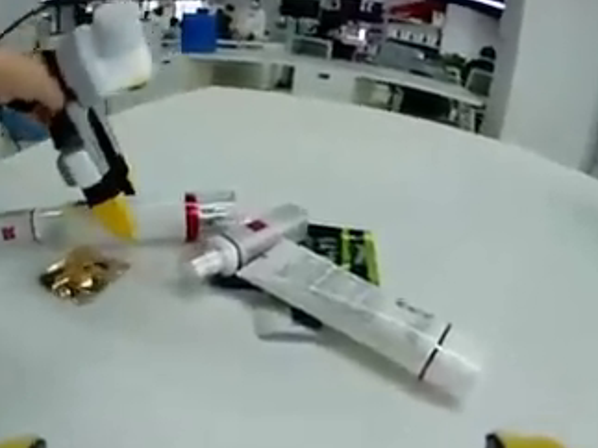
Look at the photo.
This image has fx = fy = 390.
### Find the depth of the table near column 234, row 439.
The table near column 234, row 439 lies at roughly 18.3 cm from the camera.

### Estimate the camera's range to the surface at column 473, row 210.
The distance between the lens and the surface at column 473, row 210 is 50.6 cm.

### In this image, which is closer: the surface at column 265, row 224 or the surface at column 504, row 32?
For the surface at column 265, row 224 versus the surface at column 504, row 32, closer to the camera is the surface at column 265, row 224.

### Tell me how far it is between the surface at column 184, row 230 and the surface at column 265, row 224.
Measured point to point, the surface at column 184, row 230 and the surface at column 265, row 224 are 7.9 cm apart.

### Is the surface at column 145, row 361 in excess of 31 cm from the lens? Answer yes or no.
no

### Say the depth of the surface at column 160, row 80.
Along the camera's viewing axis, the surface at column 160, row 80 is 260.1 cm out.

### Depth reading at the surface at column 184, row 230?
The z-distance from the camera to the surface at column 184, row 230 is 34.4 cm.

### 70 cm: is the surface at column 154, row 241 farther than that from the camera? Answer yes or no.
no

